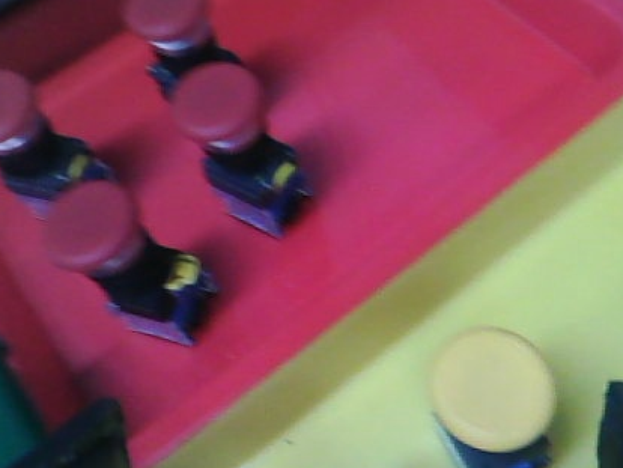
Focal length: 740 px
<question>Wider than 2 centimetres? I mean the yellow button at (492, 384).</question>
<answer>yes</answer>
<question>Which of the two, the red tray or the yellow button at (492, 384), is further from the camera?</question>
<answer>That would be the red tray.</answer>
